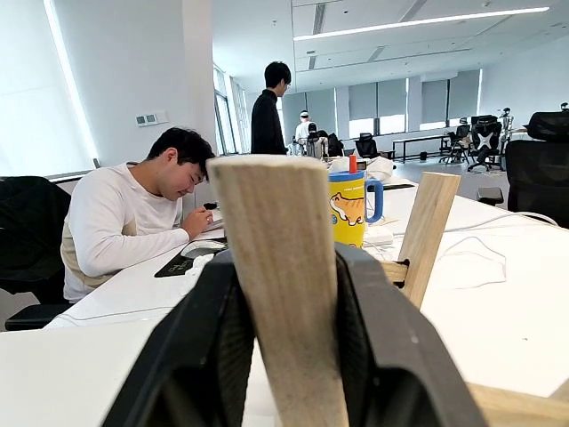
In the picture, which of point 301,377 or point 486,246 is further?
point 486,246

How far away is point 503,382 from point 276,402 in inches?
12.05

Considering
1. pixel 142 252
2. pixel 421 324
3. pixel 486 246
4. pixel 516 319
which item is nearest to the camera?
pixel 421 324

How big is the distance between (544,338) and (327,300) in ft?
1.309

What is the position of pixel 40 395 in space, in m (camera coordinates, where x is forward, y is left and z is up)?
(0.331, 0.313, -0.203)

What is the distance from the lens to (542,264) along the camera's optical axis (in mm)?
462

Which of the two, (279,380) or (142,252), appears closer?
(279,380)

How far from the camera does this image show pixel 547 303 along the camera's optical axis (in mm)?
372

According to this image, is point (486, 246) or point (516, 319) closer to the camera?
point (516, 319)

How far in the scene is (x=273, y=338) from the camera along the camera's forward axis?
0.073 metres

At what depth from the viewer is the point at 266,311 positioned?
7.0 cm

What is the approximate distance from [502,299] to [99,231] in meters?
0.889

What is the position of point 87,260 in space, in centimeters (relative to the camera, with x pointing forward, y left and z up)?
(69.2, 51.9, -6.9)

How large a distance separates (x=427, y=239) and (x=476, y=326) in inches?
9.03

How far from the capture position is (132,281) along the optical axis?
615mm

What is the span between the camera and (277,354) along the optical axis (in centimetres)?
7.6

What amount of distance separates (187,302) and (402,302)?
4.9cm

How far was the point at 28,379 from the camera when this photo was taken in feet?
1.173

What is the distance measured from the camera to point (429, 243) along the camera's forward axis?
0.207 m

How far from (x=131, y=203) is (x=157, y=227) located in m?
0.114

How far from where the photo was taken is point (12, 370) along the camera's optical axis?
1.233ft

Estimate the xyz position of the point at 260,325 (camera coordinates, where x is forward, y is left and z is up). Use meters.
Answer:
(0.072, 0.008, -0.025)

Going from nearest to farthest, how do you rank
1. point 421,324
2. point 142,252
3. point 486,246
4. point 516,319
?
point 421,324 → point 516,319 → point 486,246 → point 142,252
